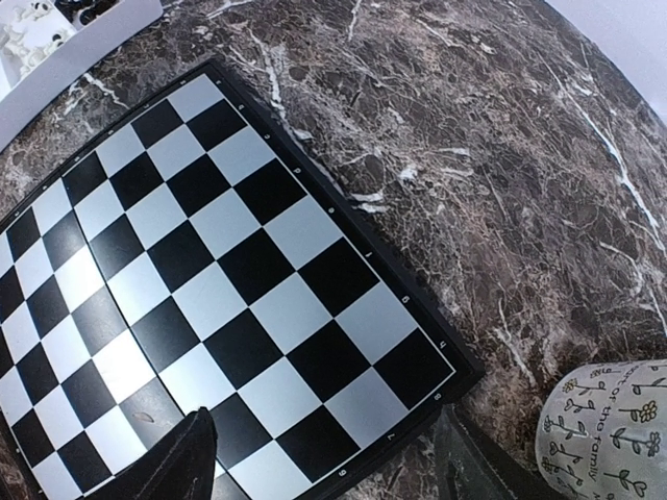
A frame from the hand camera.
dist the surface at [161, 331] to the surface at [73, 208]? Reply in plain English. Around 10.8 centimetres.
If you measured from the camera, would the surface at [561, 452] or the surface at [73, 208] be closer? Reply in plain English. The surface at [561, 452] is closer.
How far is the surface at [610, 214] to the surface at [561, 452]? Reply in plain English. Roughly 18.8 centimetres in a straight line.
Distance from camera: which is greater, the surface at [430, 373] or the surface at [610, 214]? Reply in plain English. The more distant is the surface at [610, 214].
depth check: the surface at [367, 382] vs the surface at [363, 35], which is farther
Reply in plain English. I think the surface at [363, 35].
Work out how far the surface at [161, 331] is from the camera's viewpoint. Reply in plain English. Maybe 17.7 centimetres.
